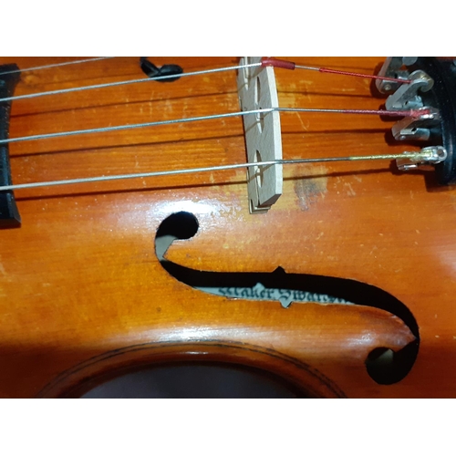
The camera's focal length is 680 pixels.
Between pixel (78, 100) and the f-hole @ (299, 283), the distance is 7.2 cm.
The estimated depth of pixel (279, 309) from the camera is 15.5 cm.
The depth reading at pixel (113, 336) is 15.4 cm.
